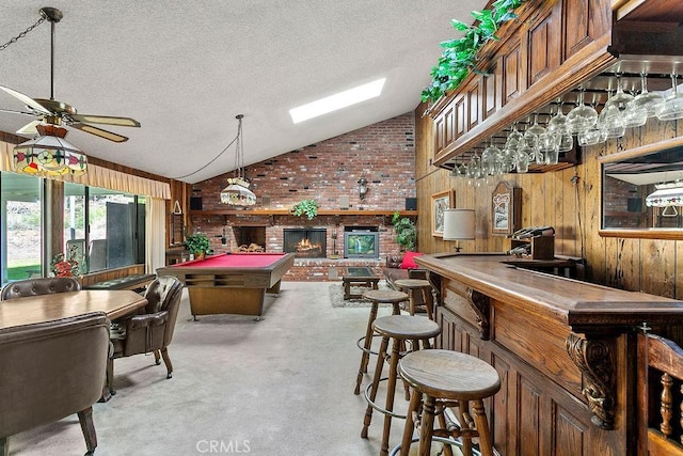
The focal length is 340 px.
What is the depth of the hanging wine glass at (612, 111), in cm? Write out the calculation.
Edges: (609, 89), (617, 138)
True size: about 18.2 cm
Size in pixels = sqrt((617 - 609)^2 + (138 - 89)^2) = 50 px
Distance from the camera = focal length * true size / size in pixels = 340 * 18.2 / 50 = 123.8 cm
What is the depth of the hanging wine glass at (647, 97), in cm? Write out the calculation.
Edges: (646, 74), (636, 109)
True size: about 11.9 cm
Size in pixels = sqrt((646 - 636)^2 + (109 - 74)^2) = 36 px
Distance from the camera = focal length * true size / size in pixels = 340 * 11.9 / 36 = 112.4 cm
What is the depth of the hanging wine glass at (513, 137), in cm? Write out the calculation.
Edges: (517, 122), (510, 148)
True size: about 13.8 cm
Size in pixels = sqrt((517 - 510)^2 + (148 - 122)^2) = 27 px
Distance from the camera = focal length * true size / size in pixels = 340 * 13.8 / 27 = 173.8 cm
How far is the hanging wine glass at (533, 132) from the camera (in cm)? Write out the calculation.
Edges: (538, 114), (525, 141)
True size: about 13.6 cm
Size in pixels = sqrt((538 - 525)^2 + (141 - 114)^2) = 30 px
Distance from the camera = focal length * true size / size in pixels = 340 * 13.6 / 30 = 154.1 cm
